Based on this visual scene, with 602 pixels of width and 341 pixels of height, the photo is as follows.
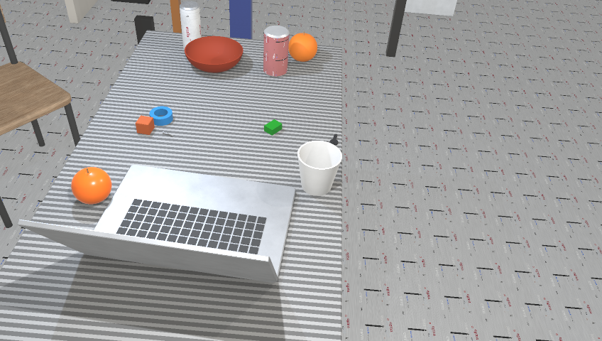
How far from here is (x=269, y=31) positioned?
1.36 meters

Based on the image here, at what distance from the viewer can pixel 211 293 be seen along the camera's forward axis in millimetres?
891

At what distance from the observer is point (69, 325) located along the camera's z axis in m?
0.83

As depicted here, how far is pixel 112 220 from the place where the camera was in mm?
984

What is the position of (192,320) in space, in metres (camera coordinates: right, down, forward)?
(-0.176, 0.243, 0.851)

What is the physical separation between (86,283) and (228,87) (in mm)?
652

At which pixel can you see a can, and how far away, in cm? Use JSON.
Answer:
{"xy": [275, 50], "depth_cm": 136.5}

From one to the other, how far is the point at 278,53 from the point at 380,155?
1.43m

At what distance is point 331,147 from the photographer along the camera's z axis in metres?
1.08

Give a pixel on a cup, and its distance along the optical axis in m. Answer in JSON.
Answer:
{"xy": [319, 159], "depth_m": 1.107}

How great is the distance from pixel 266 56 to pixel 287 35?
81 millimetres

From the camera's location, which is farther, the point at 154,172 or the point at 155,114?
the point at 155,114

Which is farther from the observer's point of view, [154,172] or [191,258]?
[154,172]

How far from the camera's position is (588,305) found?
2.08m

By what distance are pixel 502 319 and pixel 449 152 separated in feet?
3.29

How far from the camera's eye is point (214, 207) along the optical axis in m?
1.03

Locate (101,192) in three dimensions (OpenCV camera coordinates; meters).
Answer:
(-0.379, 0.041, 0.998)

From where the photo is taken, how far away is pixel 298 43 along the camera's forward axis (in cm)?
143.9

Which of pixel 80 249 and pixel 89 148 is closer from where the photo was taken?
pixel 80 249
